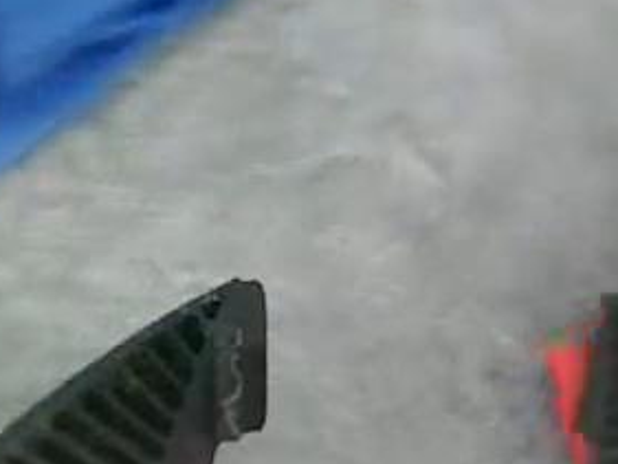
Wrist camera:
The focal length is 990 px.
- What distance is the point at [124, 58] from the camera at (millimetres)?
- approx. 231 millimetres
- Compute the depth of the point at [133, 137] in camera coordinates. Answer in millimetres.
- approx. 239 millimetres
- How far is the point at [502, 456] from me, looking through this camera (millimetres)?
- approx. 276 millimetres
